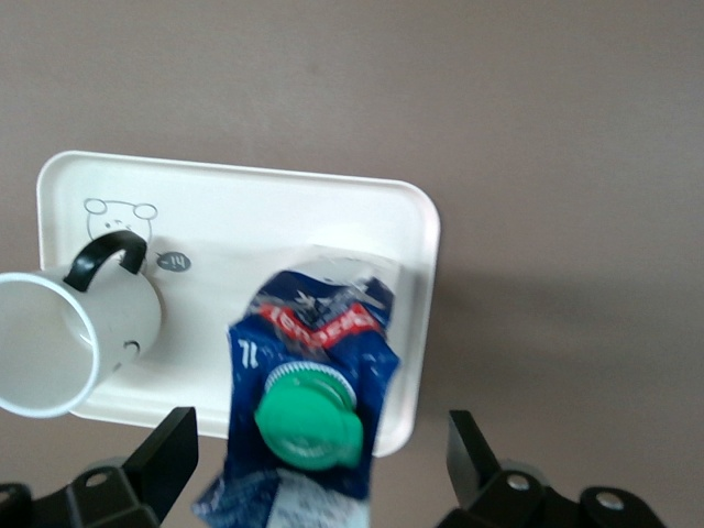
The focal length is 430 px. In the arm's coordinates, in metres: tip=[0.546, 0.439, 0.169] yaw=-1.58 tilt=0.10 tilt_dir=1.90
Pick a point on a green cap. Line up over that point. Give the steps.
Green cap: pixel (309, 424)
Going straight down, the gripper lands at: (326, 420)
Error right in the image ≈ -0.002 m
Error up in the image ≈ 0.012 m
Image right, in the arm's axes = (cos(yaw), sin(yaw)) = (cos(-1.58), sin(-1.58)) = (-0.009, -1.000)
Image up, in the arm's axes = (-sin(yaw), cos(yaw)) = (1.000, -0.009)
Move = error right * image right + error up * image up = -0.002 * (-0.009, -1.000) + 0.012 * (1.000, -0.009) = (0.012, 0.002) m
New position = tip + move = (0.546, 0.439) + (0.012, 0.002) = (0.558, 0.441) m
Length of the move = sqrt(0.012^2 + 0.002^2) = 0.012 m
Lined up to begin with (within 0.02 m)? 0.012 < 0.02, so yes
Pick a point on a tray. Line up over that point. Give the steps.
Tray: pixel (223, 226)
Going straight down, the gripper lands at: (326, 420)
Error right in the image ≈ -0.104 m
Error up in the image ≈ 0.067 m
Image right, in the arm's axes = (cos(yaw), sin(yaw)) = (cos(-1.58), sin(-1.58)) = (-0.009, -1.000)
Image up, in the arm's axes = (-sin(yaw), cos(yaw)) = (1.000, -0.009)
Move = error right * image right + error up * image up = -0.104 * (-0.009, -1.000) + 0.067 * (1.000, -0.009) = (0.068, 0.103) m
New position = tip + move = (0.546, 0.439) + (0.068, 0.103) = (0.614, 0.542) m
Length of the move = sqrt(0.068^2 + 0.103^2) = 0.123 m
Lined up to begin with (within 0.02 m)? 0.123 >= 0.02, so no
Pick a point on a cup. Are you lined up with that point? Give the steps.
Cup: pixel (69, 332)
Going straight down, the gripper lands at: (326, 420)
Error right in the image ≈ -0.223 m
Error up in the image ≈ -0.013 m (measured parallel to the ground, though from here the point appears above the landing spot)
Image right, in the arm's axes = (cos(yaw), sin(yaw)) = (cos(-1.58), sin(-1.58)) = (-0.009, -1.000)
Image up, in the arm's axes = (-sin(yaw), cos(yaw)) = (1.000, -0.009)
Move = error right * image right + error up * image up = -0.223 * (-0.009, -1.000) + (-0.013) * (1.000, -0.009) = (-0.011, 0.223) m
New position = tip + move = (0.546, 0.439) + (-0.011, 0.223) = (0.535, 0.662) m
Length of the move = sqrt((-0.011)^2 + 0.223^2) = 0.223 m
Lined up (within 0.02 m)? 0.223 >= 0.02, so no
